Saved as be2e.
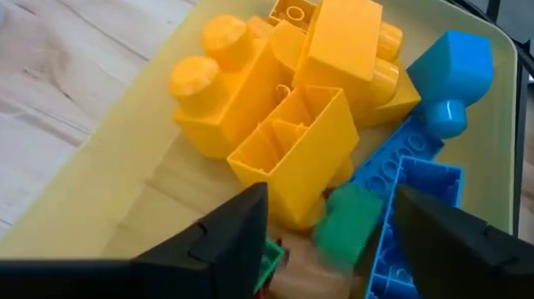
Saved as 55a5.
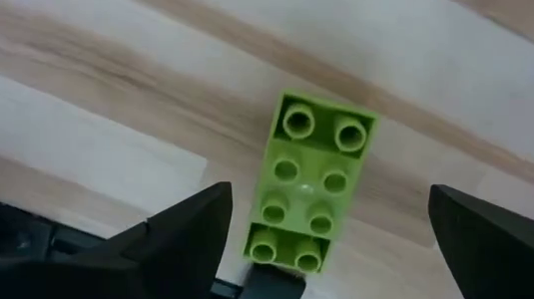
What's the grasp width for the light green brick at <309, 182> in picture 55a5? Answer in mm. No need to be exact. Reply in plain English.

Probably around 31 mm.

